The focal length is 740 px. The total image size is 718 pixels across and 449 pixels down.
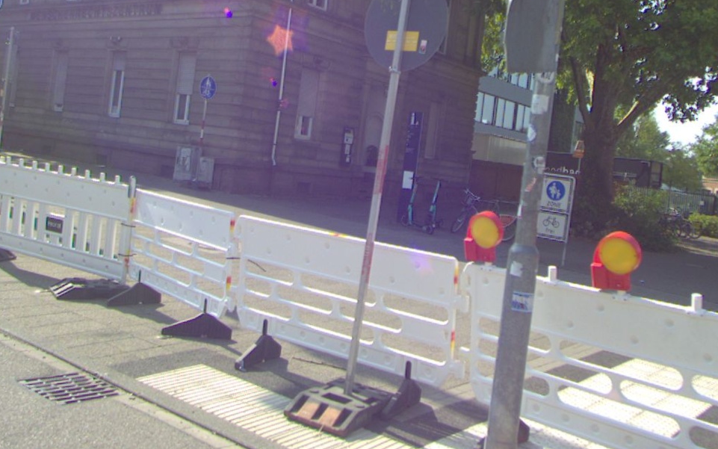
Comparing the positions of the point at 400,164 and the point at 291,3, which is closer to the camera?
the point at 291,3

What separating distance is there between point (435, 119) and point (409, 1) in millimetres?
23831

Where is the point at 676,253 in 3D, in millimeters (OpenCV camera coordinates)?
(9222, 784, 22169)

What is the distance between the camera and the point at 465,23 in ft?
93.7

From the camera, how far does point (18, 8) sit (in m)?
26.9

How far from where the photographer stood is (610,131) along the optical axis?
81.5 feet

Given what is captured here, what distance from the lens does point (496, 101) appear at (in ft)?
201

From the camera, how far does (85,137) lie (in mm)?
24358

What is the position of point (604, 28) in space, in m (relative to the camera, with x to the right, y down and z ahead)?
(5.16, -3.98, 15.58)

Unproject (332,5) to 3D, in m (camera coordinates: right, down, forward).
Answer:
(-0.82, -6.50, 22.30)

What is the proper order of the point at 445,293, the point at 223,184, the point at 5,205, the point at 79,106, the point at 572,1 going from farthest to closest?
the point at 79,106 → the point at 223,184 → the point at 5,205 → the point at 445,293 → the point at 572,1

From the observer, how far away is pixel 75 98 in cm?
2470

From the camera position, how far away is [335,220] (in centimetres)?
1675

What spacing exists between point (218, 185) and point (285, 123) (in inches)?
106

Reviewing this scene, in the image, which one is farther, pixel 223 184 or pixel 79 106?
pixel 79 106

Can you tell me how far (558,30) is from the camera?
11.7 ft

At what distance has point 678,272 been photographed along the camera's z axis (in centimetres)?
1691

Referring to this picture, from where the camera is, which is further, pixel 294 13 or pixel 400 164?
pixel 400 164

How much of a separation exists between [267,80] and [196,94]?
7.39 feet

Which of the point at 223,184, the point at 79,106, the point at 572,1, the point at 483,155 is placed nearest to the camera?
the point at 572,1

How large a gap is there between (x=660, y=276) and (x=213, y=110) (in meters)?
12.1

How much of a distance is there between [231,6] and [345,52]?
13.9 ft

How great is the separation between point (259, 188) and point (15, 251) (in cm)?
1281
